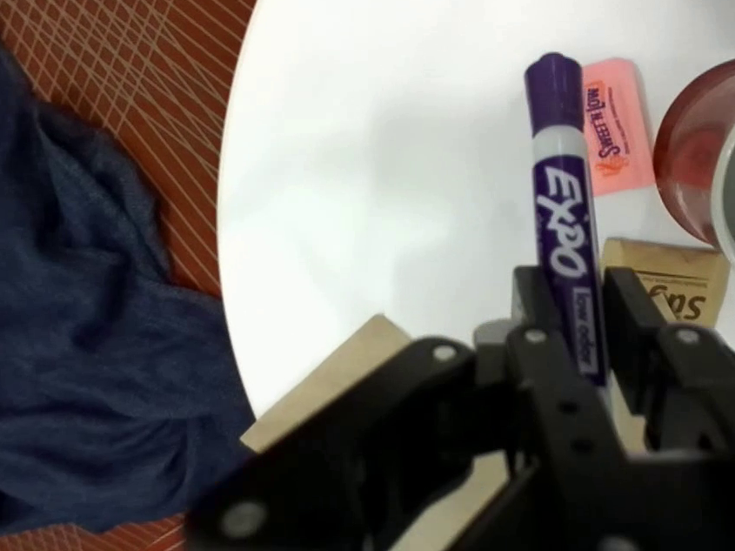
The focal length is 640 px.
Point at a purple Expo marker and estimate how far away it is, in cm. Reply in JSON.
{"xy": [564, 212], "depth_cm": 16.5}
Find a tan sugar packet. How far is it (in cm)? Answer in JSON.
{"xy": [674, 272], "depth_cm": 31.6}
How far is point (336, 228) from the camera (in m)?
0.322
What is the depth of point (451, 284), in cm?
32.6
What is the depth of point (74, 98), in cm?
58.3
